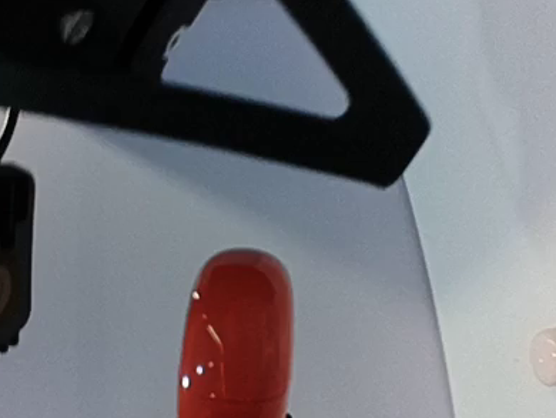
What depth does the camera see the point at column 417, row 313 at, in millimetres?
665 millimetres

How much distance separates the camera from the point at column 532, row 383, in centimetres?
40.2 centimetres

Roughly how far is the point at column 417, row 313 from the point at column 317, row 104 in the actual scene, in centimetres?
38.0 centimetres

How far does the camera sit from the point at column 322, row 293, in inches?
26.6 inches

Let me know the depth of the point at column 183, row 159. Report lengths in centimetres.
76.4 centimetres

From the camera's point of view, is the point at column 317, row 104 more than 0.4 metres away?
yes

